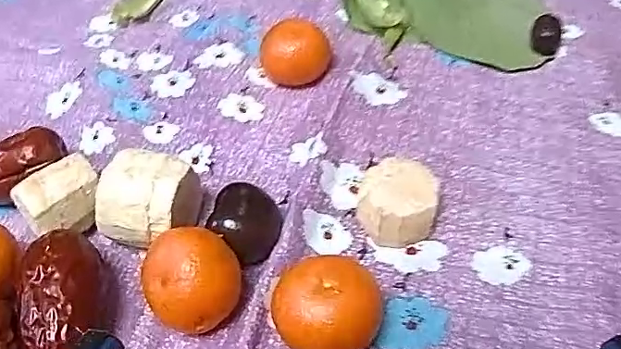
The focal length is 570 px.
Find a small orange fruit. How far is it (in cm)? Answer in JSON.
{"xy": [293, 49], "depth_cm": 26.0}
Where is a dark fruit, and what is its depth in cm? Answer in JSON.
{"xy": [247, 217], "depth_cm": 19.0}
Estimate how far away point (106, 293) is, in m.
0.184
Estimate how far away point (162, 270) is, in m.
0.163
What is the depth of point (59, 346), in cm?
14.9
